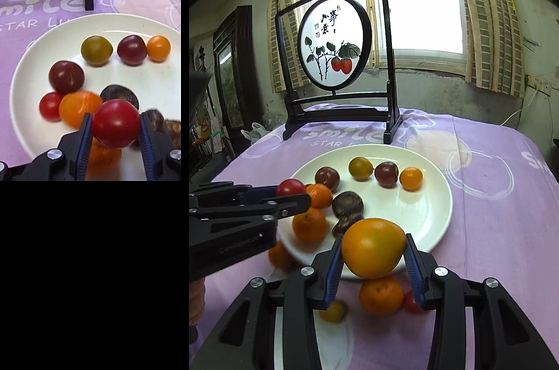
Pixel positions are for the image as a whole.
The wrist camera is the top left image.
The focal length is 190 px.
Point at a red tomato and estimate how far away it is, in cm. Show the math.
Location: (115, 124)
Endpoints: (100, 142), (133, 105)
Apparent span = sqrt((133 - 100)^2 + (142 - 105)^2) = 50 px
Physical span: about 2.9 cm
Distance from the camera = focal length * physical span / apparent span = 190 * 2.9 / 50 = 11.0 cm
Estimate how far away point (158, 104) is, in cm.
22.6
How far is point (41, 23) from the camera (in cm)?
30.6
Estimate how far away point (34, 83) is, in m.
0.218
